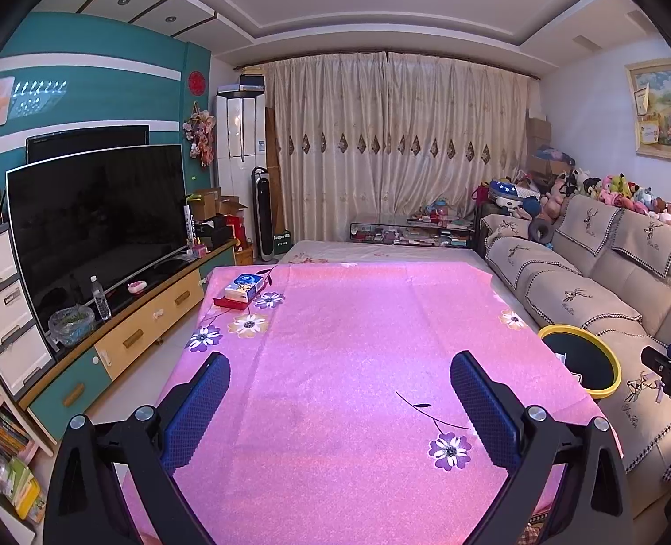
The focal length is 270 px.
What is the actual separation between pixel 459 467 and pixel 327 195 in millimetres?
2976

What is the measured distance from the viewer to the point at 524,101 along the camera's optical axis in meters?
2.072

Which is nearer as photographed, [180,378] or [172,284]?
[180,378]

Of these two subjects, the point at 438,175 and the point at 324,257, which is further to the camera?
the point at 438,175

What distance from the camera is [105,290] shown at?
1.212m

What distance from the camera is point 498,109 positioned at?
2215 millimetres

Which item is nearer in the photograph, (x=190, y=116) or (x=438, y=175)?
(x=190, y=116)

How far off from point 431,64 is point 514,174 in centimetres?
151.8

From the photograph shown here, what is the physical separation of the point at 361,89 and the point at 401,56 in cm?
62.6

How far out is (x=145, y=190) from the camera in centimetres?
149.8

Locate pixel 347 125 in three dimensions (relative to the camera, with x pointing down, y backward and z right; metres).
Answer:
(-1.608, -2.665, 0.123)

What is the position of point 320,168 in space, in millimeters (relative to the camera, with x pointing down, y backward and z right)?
(-1157, -2866, -162)

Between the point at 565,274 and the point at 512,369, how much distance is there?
4.698 ft

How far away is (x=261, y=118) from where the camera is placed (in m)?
2.399

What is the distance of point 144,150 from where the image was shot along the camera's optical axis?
1391 mm

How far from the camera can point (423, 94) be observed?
236.0cm

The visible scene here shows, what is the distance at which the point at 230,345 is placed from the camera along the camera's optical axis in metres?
0.390

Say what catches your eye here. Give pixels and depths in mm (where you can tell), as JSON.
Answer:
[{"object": "red packet", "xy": [231, 303], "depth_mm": 492}, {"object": "large TV", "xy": [95, 220]}, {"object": "pink flowered tablecloth", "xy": [352, 352], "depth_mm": 380}, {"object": "glass shelf", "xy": [409, 233]}, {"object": "water bottle", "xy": [99, 295]}]
